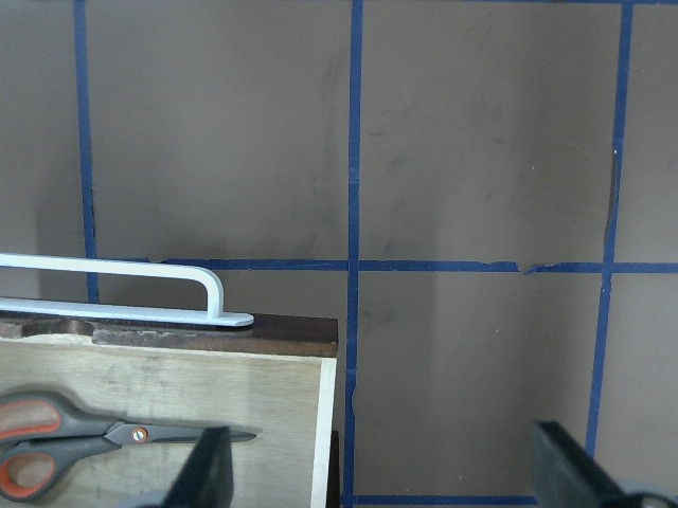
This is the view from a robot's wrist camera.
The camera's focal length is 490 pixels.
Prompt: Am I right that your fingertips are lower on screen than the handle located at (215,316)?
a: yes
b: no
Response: a

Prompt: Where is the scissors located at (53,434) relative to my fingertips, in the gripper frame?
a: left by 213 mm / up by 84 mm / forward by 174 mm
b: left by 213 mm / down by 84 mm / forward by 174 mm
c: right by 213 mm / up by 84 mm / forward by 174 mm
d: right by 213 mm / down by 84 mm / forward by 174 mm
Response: b

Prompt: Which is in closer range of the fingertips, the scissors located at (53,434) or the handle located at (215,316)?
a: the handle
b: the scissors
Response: a

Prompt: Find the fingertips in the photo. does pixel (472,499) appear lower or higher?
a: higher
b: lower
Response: b

